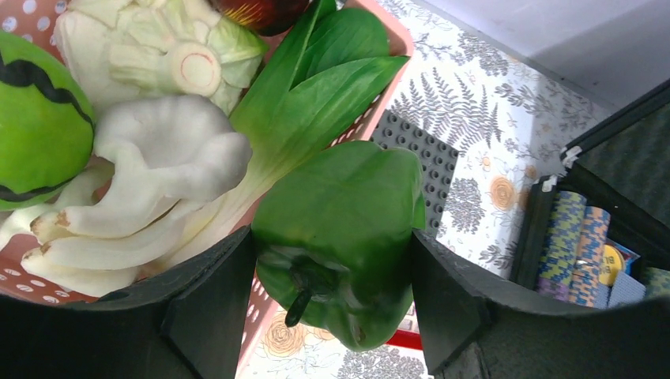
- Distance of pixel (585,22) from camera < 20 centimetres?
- no
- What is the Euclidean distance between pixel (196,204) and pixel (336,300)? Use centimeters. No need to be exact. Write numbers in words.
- ten centimetres
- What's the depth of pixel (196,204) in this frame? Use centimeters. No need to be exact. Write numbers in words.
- eighteen centimetres
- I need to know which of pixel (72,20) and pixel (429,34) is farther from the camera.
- pixel (429,34)
